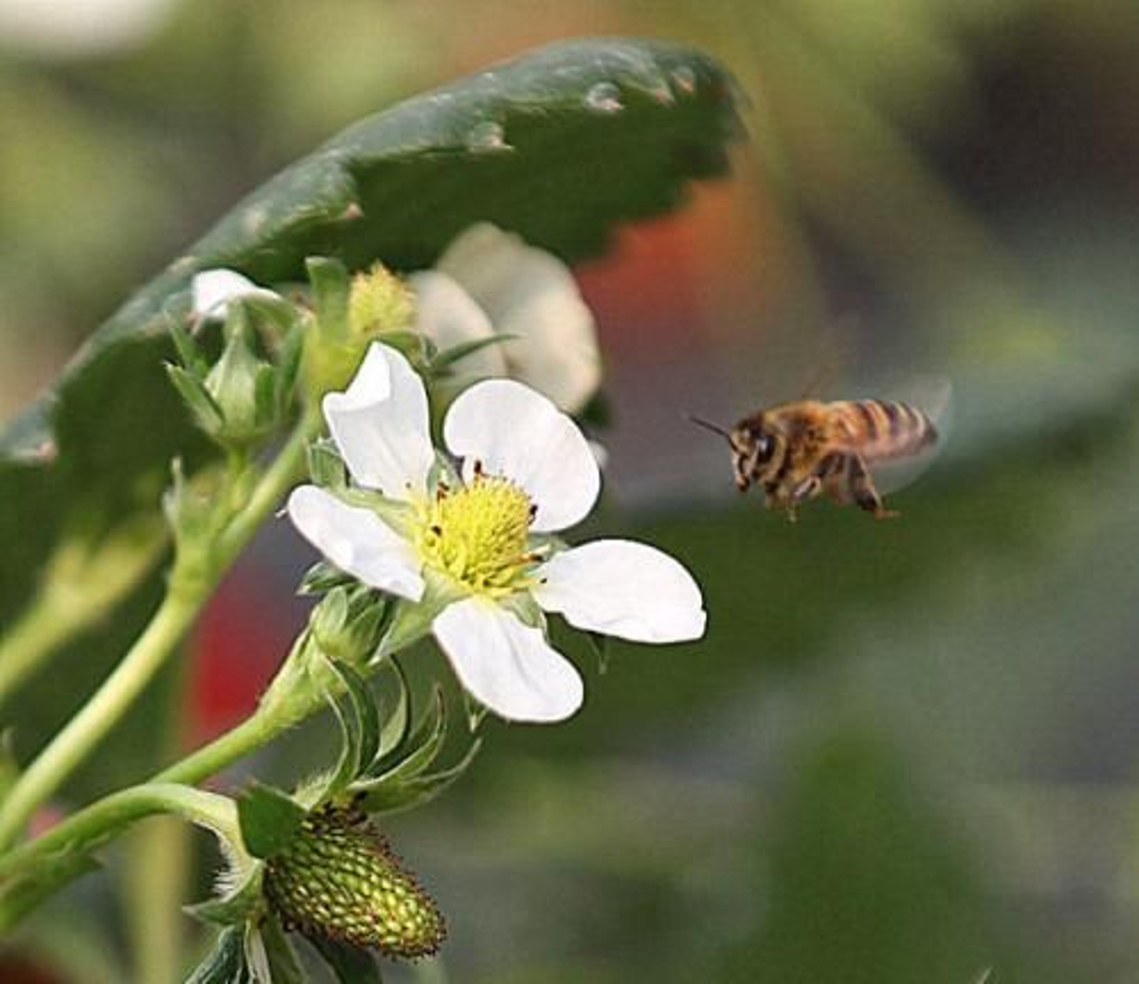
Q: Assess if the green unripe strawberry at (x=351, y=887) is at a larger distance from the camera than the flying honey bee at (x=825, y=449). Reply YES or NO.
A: NO
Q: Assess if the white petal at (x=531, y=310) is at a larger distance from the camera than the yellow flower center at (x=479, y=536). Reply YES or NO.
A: YES
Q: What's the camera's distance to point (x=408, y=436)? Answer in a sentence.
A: The camera is separated from point (x=408, y=436) by 23.0 cm.
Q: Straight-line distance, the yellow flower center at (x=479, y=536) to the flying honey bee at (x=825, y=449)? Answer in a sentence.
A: The Euclidean distance from the yellow flower center at (x=479, y=536) to the flying honey bee at (x=825, y=449) measures 5.0 cm.
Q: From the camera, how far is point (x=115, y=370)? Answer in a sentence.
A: Looking through the camera, point (x=115, y=370) is about 26.5 cm away.
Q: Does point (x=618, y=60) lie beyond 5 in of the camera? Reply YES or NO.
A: YES
